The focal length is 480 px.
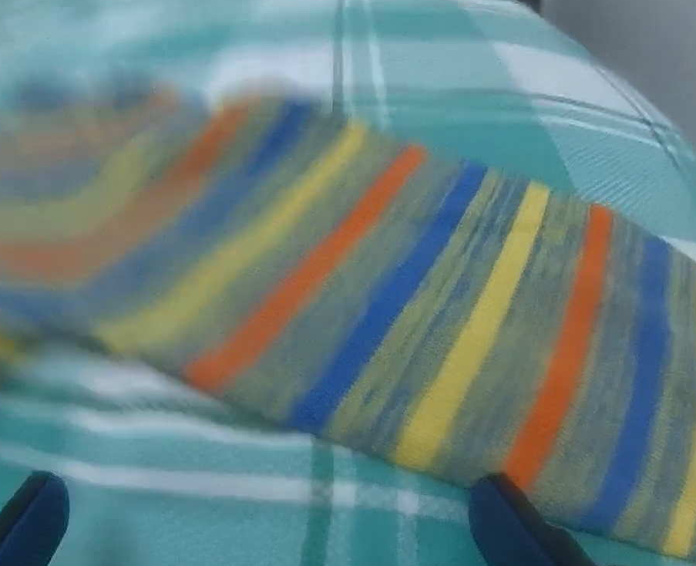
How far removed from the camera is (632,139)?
0.669 ft

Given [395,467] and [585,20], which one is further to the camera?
[585,20]

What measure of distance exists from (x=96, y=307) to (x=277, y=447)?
0.271 ft

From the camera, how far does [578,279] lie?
14.5cm

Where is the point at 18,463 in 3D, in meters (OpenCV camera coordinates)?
(-0.095, 0.051, 0.106)

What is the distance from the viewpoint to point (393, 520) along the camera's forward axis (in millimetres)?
100

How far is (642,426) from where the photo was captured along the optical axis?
11.4cm

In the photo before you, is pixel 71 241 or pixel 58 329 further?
pixel 71 241

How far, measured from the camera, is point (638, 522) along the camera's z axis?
10.0 centimetres

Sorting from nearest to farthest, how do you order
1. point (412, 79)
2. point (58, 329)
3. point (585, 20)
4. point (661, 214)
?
point (58, 329) < point (661, 214) < point (412, 79) < point (585, 20)

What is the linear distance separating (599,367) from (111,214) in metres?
0.188

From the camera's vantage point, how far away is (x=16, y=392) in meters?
0.123

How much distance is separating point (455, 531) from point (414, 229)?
3.84 inches

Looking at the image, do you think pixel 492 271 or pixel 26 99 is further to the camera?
pixel 26 99

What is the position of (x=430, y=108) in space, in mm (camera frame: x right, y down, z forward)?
(41, -83, 214)

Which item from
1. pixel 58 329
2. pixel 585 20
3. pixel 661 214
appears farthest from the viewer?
pixel 585 20

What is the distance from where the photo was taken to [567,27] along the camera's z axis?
4.619 ft

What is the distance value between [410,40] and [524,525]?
0.912 ft

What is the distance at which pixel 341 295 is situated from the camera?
14.4 cm

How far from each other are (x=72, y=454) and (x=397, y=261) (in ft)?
0.375

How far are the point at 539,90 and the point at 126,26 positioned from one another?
376 millimetres

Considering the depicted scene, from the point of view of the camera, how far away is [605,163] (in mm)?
188

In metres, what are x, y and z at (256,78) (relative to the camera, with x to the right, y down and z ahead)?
(-0.048, -0.118, 0.249)
